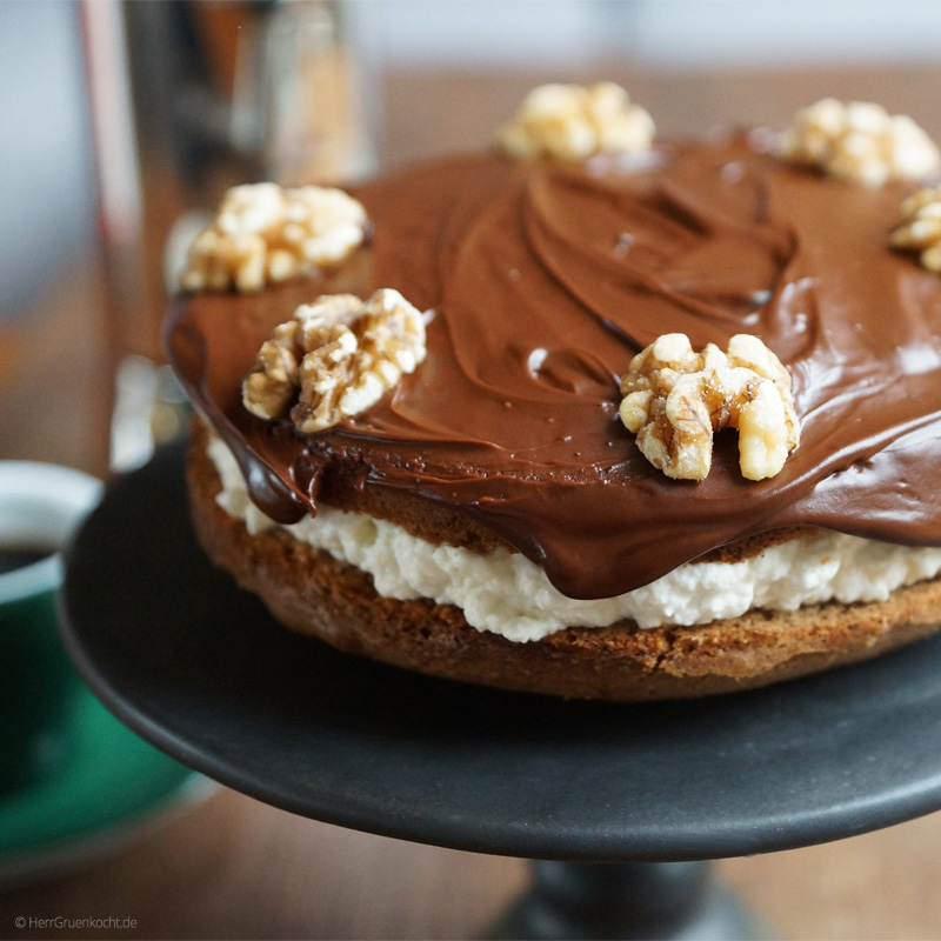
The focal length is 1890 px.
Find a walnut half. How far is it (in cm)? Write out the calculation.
Location: (273, 235)
Endpoints: (188, 261), (362, 209)
Size in the image = sqrt((362 - 188)^2 + (261 - 209)^2) = 182 px
True size: about 3.0 cm
Distance = focal length * true size / size in the image = 1890 * 3.0 / 182 = 31.2 cm
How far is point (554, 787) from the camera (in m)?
0.265
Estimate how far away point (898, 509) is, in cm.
26.5
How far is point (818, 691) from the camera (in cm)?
28.4
